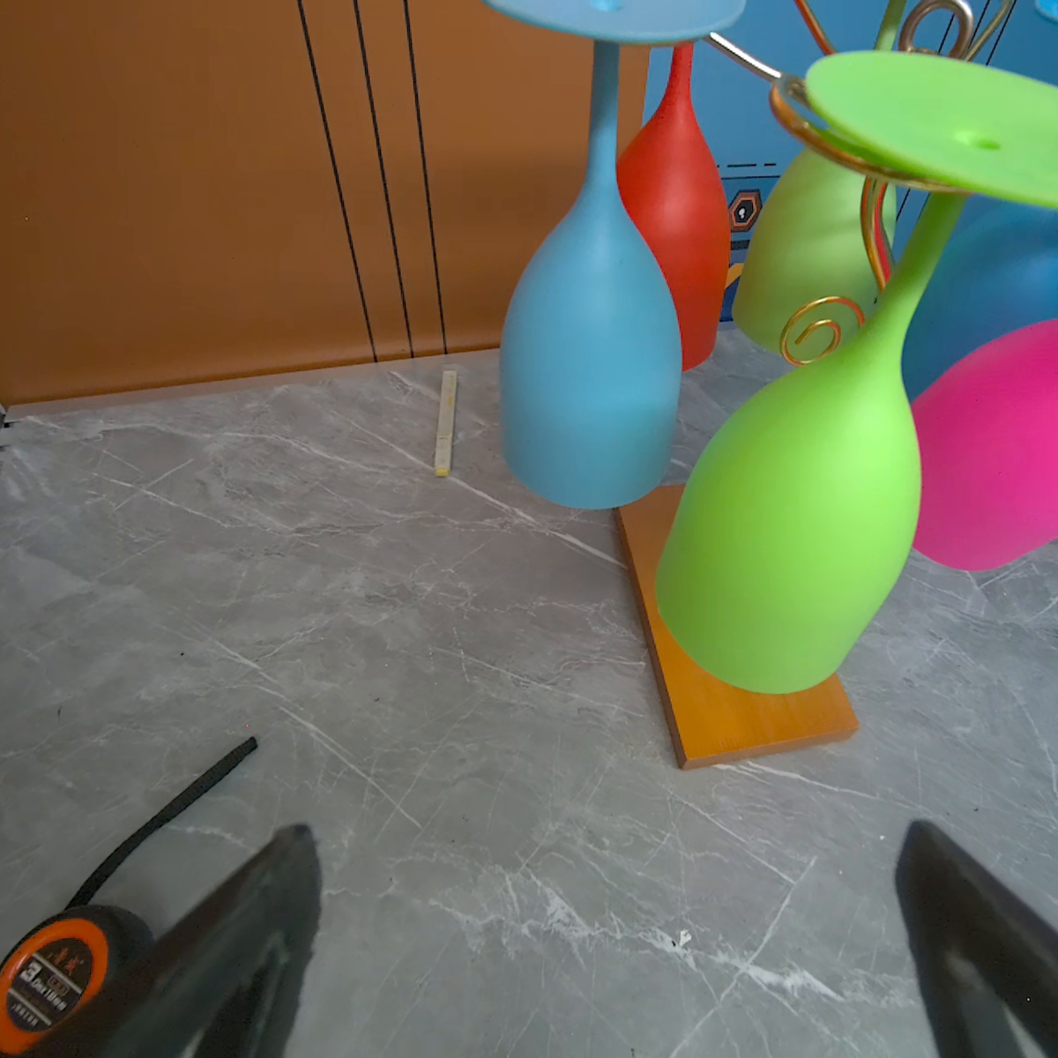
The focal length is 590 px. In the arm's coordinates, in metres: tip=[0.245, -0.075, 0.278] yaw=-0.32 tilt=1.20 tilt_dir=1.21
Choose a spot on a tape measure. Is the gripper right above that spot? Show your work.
Tape measure: pixel (77, 949)
Spot straight below the gripper: (549, 1017)
Error right in the picture ≈ -0.211 m
Error up in the picture ≈ 0.021 m
Picture right, in the arm's axes = (cos(yaw), sin(yaw)) = (cos(-0.32), sin(-0.32)) = (0.949, -0.315)
Picture up, in the arm's axes = (-sin(yaw), cos(yaw)) = (0.315, 0.949)
Move = error right × picture right + error up × picture up = -0.211 × (0.949, -0.315) + 0.021 × (0.315, 0.949) = (-0.194, 0.086) m
Target = tip + move = (0.245, -0.075) + (-0.194, 0.086) = (0.051, 0.011) m
Distance to move = √((-0.194)² + 0.086²) = 0.212 m
Lined up (within 0.02 m)? 0.212 ≥ 0.02, so no
